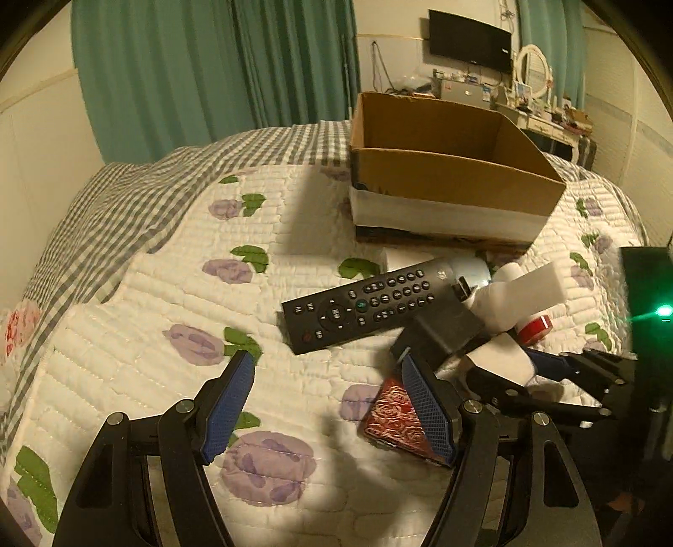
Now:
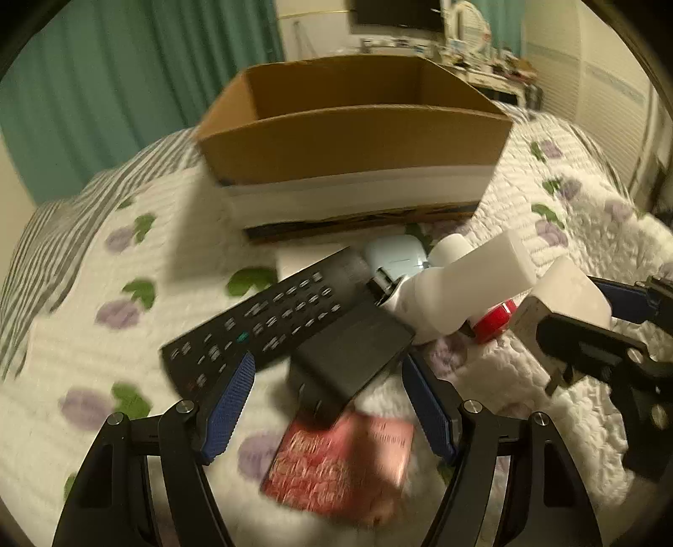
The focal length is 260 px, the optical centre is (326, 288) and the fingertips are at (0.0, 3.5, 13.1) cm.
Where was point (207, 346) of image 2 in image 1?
[330, 307]
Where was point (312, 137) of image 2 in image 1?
[435, 172]
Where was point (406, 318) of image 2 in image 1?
[479, 314]
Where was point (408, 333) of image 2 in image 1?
[479, 324]
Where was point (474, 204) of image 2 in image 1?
[528, 244]
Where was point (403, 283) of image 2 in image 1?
[477, 290]
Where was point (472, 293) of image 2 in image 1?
[528, 303]
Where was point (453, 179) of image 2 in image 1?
[518, 222]
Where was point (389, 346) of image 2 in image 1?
[469, 328]
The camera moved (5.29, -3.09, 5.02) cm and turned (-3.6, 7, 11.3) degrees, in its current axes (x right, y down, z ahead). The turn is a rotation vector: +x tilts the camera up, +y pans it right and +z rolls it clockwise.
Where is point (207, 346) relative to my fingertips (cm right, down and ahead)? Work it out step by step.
In image 1: (330, 307)
Lens distortion: too large to triangulate
Depth ≈ 14.2 cm
Right of the camera ≈ -7.2 cm
Down from the camera ≈ 3.5 cm
From the fingertips = (right, down, depth) - fingertips = (-7.2, 3.5, 14.2) - (0.0, 3.5, 13.1) = (-7.2, 0.0, 1.1) cm
Between the fingers? no
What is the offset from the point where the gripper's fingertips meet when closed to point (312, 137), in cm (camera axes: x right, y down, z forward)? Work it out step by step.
In image 1: (435, 172)
Lens distortion: too large to triangulate
Depth ≈ 12.6 cm
Right of the camera ≈ -0.8 cm
Down from the camera ≈ -8.3 cm
From the fingertips = (right, down, depth) - fingertips = (-0.8, -8.3, 12.6) - (0.0, 3.5, 13.1) = (-0.8, -11.8, -0.5) cm
Between the fingers? no
